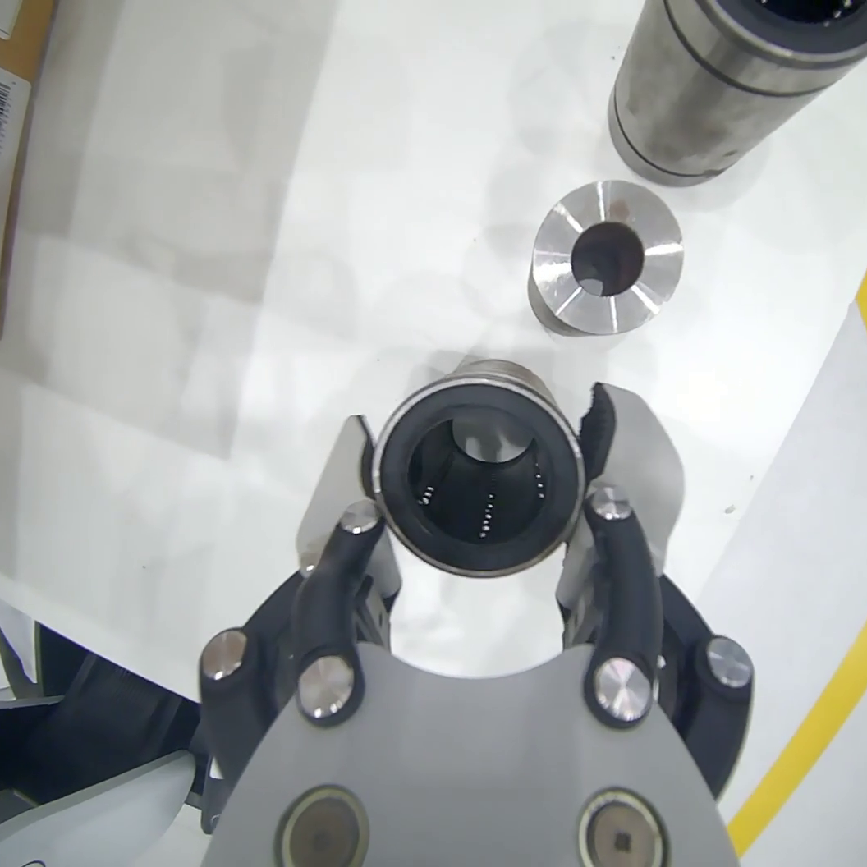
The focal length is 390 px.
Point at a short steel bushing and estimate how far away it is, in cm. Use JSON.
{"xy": [607, 258], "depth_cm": 10.2}
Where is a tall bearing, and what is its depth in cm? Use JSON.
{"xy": [736, 84], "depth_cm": 7.8}
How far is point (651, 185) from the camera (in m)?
0.134
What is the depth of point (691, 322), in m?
0.142
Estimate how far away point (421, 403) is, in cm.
9.5
